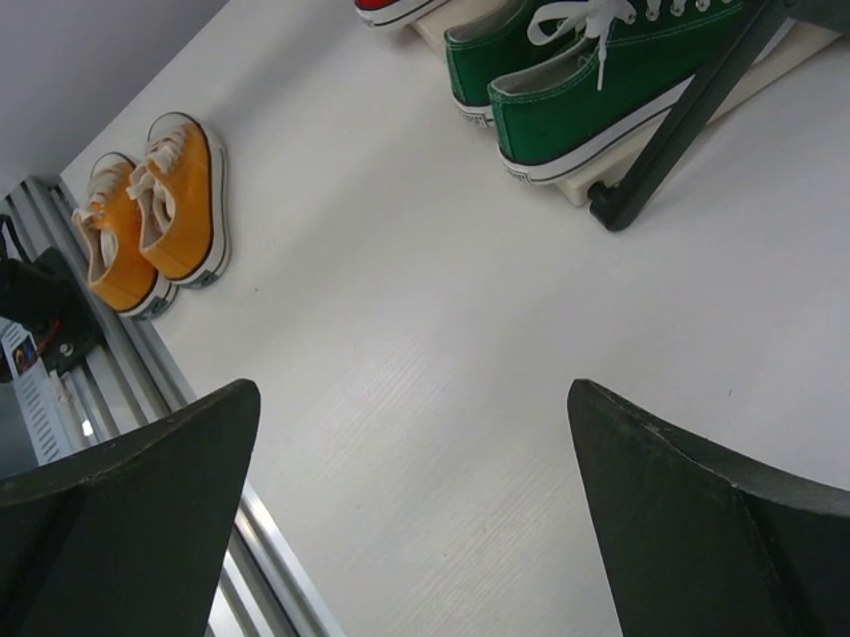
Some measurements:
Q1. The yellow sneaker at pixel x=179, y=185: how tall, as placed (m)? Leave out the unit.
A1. 0.075

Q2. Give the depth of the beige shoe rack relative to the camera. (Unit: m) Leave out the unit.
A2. 0.358

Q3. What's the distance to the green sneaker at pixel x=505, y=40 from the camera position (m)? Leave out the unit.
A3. 0.366

